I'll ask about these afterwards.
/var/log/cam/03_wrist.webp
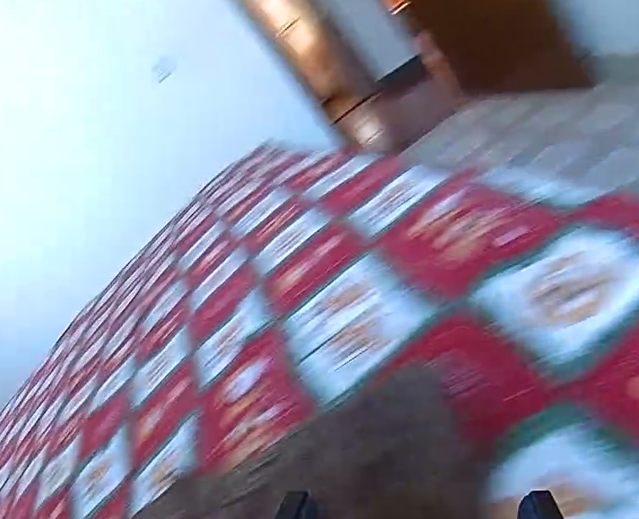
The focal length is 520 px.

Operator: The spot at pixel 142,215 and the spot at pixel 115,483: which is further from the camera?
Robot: The spot at pixel 142,215
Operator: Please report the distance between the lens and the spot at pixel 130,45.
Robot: 2.05m
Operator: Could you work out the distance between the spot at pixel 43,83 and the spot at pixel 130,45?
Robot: 0.41m
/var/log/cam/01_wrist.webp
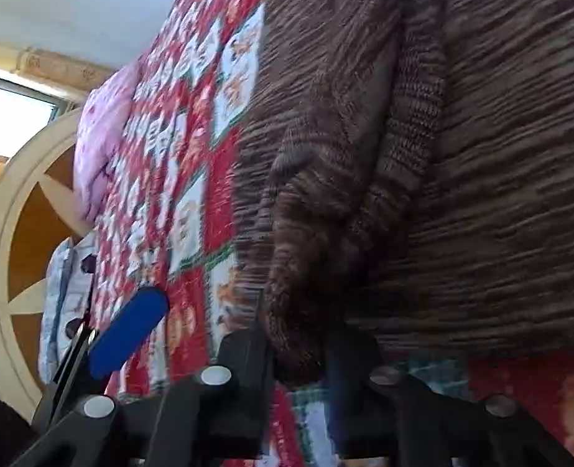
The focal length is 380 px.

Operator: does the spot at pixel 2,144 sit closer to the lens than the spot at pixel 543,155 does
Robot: No
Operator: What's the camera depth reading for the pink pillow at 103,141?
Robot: 1.31m
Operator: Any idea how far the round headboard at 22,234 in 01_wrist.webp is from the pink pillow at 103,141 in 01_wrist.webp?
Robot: 0.57m
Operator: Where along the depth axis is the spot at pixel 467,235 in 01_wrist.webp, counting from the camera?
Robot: 0.10m
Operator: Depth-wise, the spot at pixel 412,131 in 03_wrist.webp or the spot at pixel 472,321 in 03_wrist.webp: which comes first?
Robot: The spot at pixel 472,321 in 03_wrist.webp
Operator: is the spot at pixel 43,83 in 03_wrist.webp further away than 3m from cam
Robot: No
